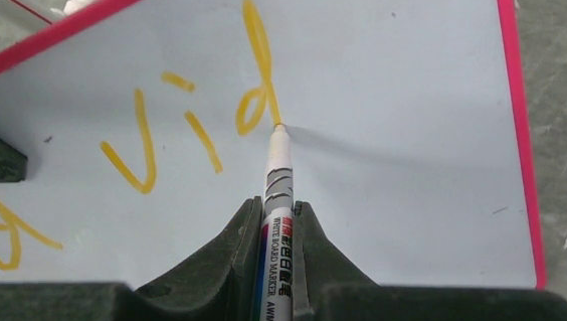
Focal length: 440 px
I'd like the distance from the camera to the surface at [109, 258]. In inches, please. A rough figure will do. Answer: It's 8 inches away.
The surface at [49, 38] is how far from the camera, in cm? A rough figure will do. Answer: It's about 15 centimeters away.
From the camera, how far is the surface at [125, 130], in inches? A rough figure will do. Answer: The surface at [125, 130] sits about 7 inches away.
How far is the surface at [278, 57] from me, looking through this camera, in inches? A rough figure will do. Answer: The surface at [278, 57] sits about 6 inches away.
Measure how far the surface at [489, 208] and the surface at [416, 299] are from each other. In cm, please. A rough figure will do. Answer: 20 centimeters
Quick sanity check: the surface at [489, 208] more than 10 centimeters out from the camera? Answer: yes
